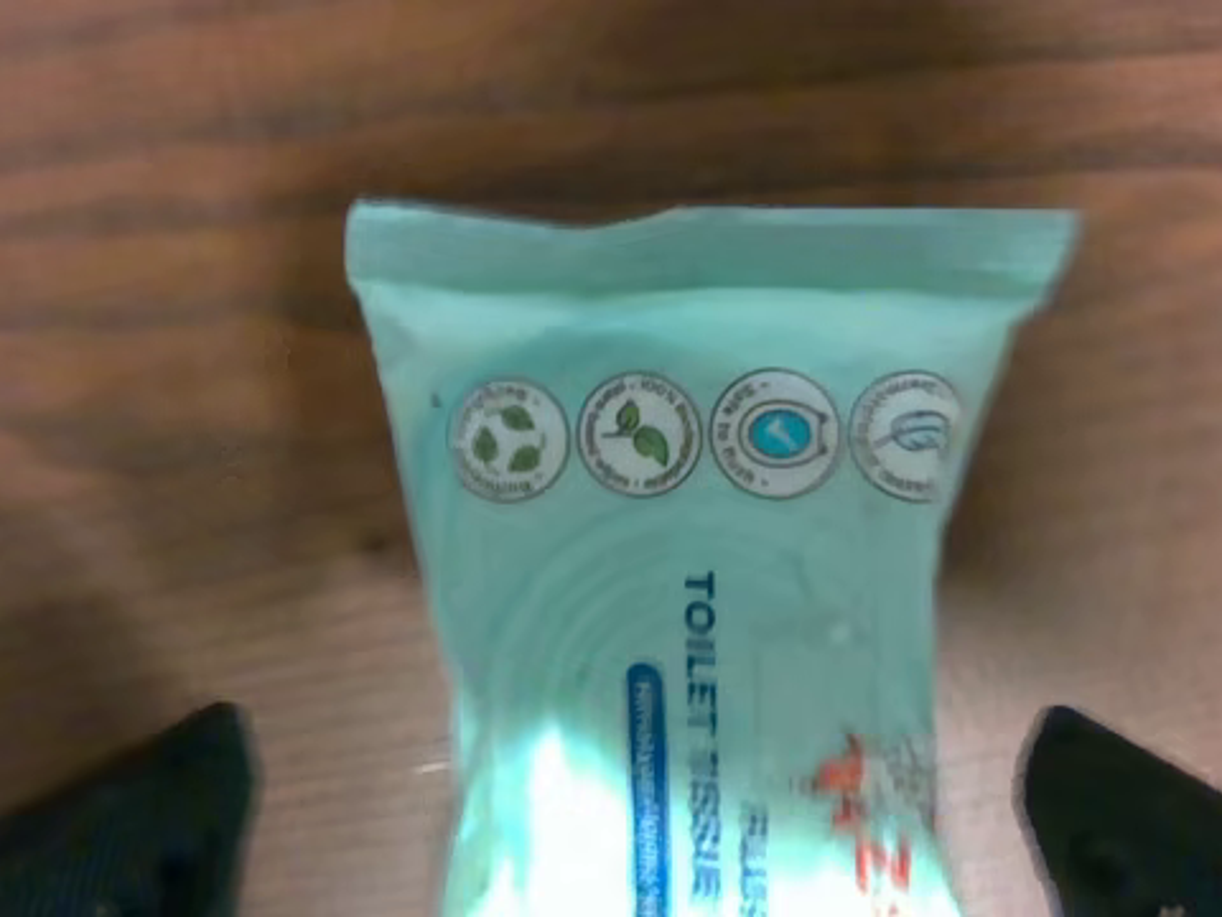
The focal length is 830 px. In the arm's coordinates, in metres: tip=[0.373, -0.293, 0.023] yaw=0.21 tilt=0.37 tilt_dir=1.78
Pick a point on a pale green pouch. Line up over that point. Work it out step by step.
Pale green pouch: at (691, 380)
Going straight down, the gripper lands at: (624, 751)
Error right in the image ≈ 0.006 m
Error up in the image ≈ 0.043 m
Image right, in the arm's axes = (cos(yaw), sin(yaw)) = (cos(0.21), sin(0.21)) = (0.978, 0.208)
Image up, in the arm's axes = (-sin(yaw), cos(yaw)) = (-0.208, 0.978)
Move = error right · image right + error up · image up = 0.006 · (0.978, 0.208) + 0.043 · (-0.208, 0.978) = (-0.003, 0.043) m
Goal = tip + move = (0.373, -0.293) + (-0.003, 0.043) = (0.370, -0.250) m
Distance to move = √((-0.003)² + 0.043²) = 0.043 m
Already lined up (within 0.02 m)? 0.043 ≥ 0.02, so no
